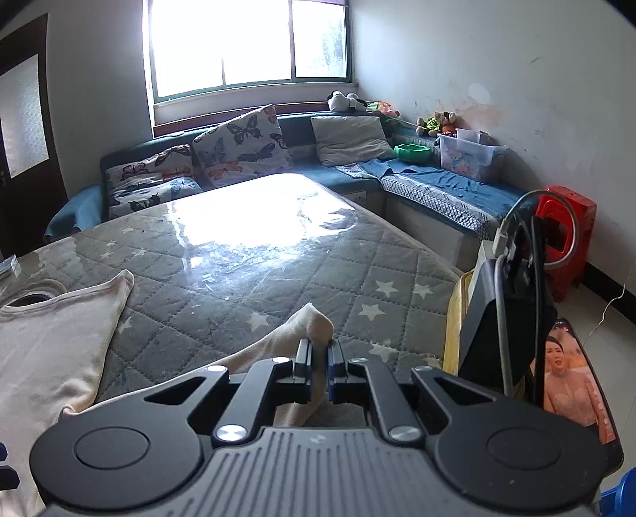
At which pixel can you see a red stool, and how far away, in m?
(564,235), 1.181 m

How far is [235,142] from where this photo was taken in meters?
1.782

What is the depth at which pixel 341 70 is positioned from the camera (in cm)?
269.6

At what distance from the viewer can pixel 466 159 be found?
5.399 ft

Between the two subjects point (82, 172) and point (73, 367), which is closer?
point (73, 367)

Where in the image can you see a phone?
(568, 377)

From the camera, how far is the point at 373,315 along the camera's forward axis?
0.264 m

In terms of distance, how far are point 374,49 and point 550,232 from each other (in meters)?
2.364

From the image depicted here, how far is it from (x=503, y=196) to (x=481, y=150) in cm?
34.8

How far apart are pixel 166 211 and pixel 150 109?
71.73 inches

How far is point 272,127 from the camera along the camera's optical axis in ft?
6.113

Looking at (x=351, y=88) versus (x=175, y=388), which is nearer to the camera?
(x=175, y=388)

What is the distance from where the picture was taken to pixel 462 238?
1304 mm

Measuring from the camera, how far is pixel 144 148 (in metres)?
1.612

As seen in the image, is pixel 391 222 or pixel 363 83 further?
pixel 363 83

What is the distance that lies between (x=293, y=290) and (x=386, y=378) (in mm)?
219

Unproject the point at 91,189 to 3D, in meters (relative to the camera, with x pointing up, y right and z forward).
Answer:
(0.529, -1.385, 1.371)

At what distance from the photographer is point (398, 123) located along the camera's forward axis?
7.436 ft

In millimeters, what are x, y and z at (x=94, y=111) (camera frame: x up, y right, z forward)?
(1150, -1565, 1385)
